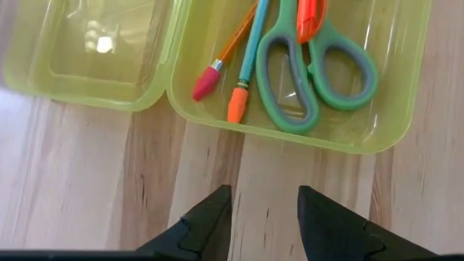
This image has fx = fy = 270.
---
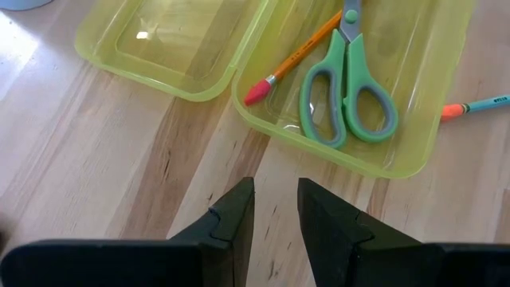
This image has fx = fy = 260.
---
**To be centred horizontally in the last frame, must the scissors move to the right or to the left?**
Left

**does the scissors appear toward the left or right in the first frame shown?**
Right

